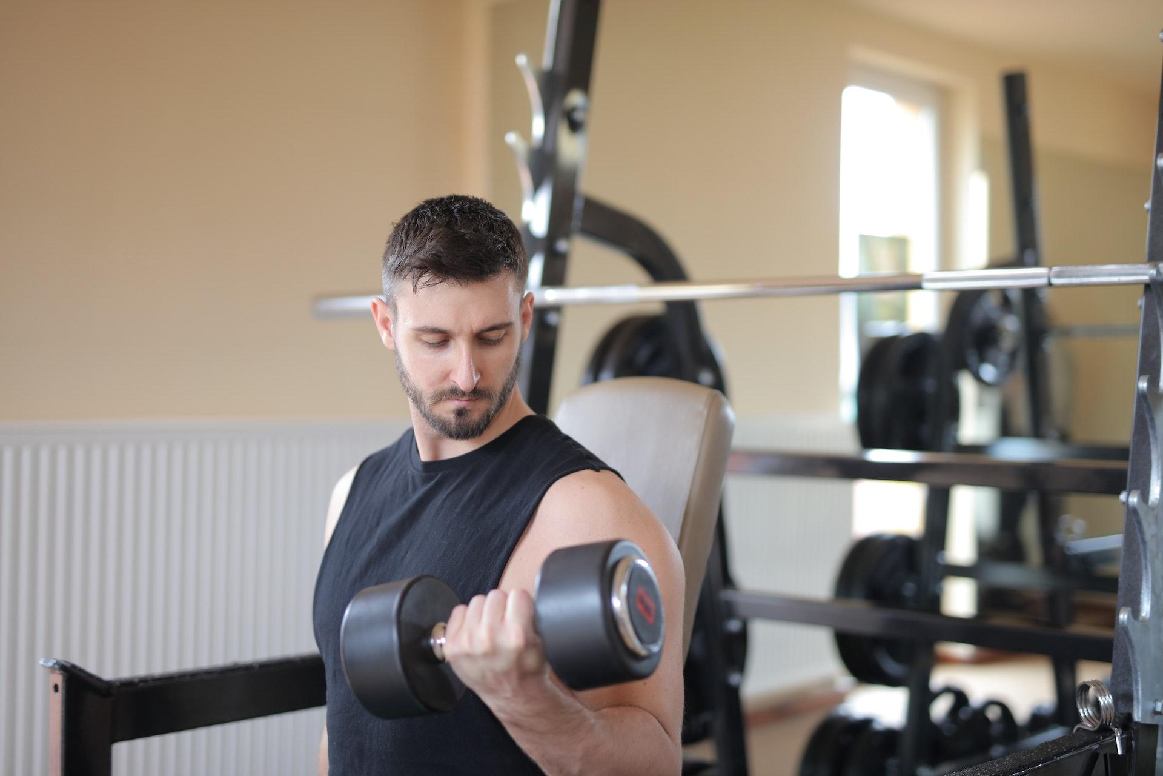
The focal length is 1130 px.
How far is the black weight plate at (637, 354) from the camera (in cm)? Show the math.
Edges: (585, 371), (681, 371)
Physical size ≈ 20.1 cm
Size in pixels = 681 - 585 = 96 px
Distance = focal length * physical size / size in pixels = 1130 * 20.1 / 96 = 236.6 cm
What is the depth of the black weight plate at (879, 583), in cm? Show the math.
Edges: (881, 533), (867, 684)
Physical size ≈ 37.7 cm
Size in pixels = sqrt((881 - 867)^2 + (684 - 533)^2) = 152 px
Distance = focal length * physical size / size in pixels = 1130 * 37.7 / 152 = 280.3 cm
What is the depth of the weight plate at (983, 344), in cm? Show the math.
Edges: (986, 290), (986, 385)
Physical size ≈ 28.4 cm
Size in pixels = 385 - 290 = 95 px
Distance = focal length * physical size / size in pixels = 1130 * 28.4 / 95 = 337.8 cm
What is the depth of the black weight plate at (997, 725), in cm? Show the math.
Edges: (993, 699), (1007, 745)
Physical size ≈ 12.2 cm
Size in pixels = sqrt((1007 - 993)^2 + (745 - 699)^2) = 48 px
Distance = focal length * physical size / size in pixels = 1130 * 12.2 / 48 = 287.2 cm
